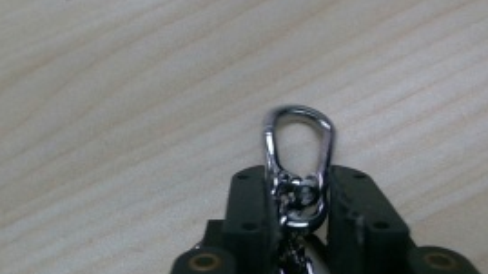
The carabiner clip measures 16 mm across.
